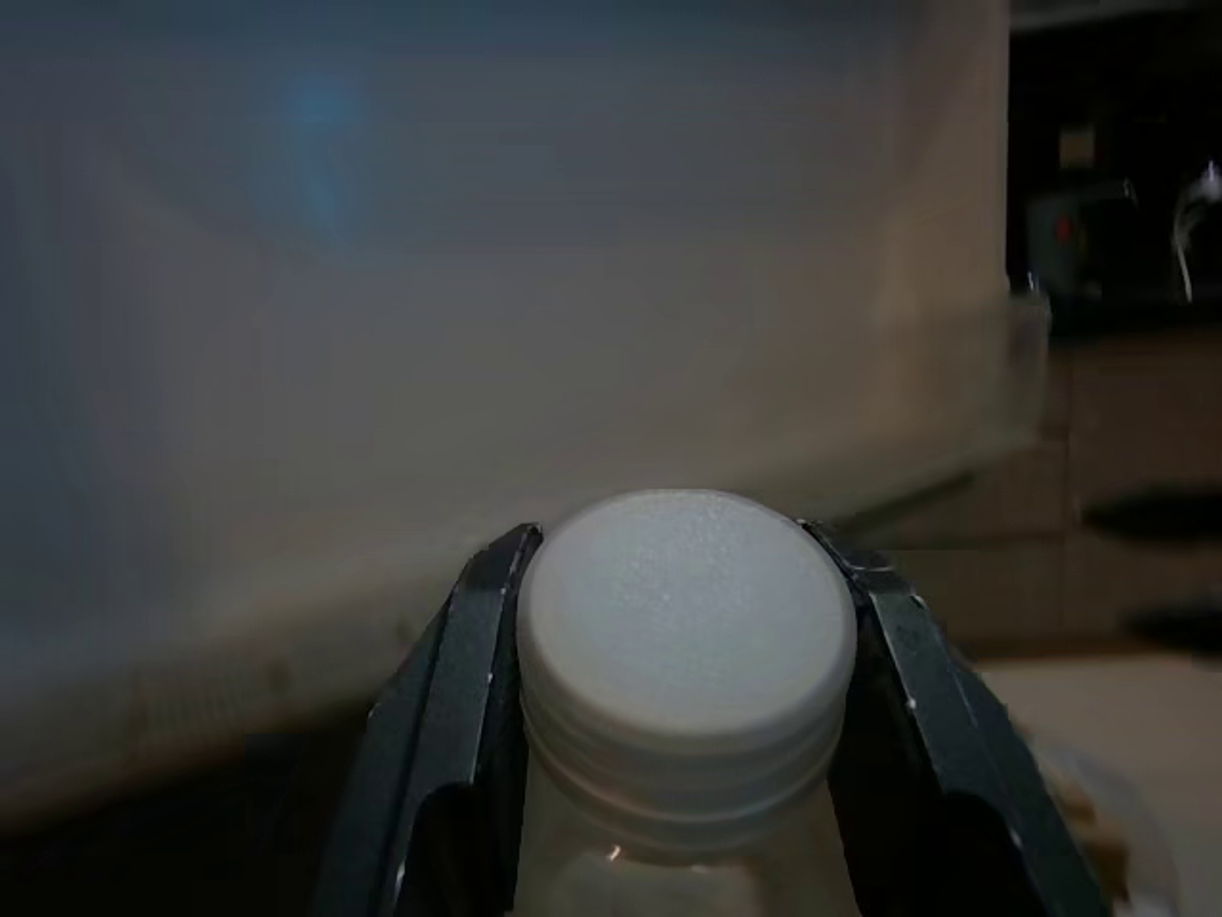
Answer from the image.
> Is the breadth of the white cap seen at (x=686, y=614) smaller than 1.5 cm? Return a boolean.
False
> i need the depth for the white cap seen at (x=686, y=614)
77 mm
